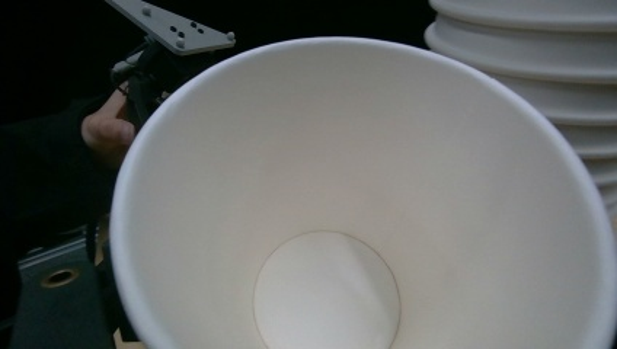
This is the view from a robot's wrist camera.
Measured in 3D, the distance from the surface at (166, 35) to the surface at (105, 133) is 9.1 cm.
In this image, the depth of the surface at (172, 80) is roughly 24.0 cm.
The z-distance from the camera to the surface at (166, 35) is 22.2 cm.
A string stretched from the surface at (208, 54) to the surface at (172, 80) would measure 3.6 cm.
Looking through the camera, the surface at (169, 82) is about 24.1 cm away.
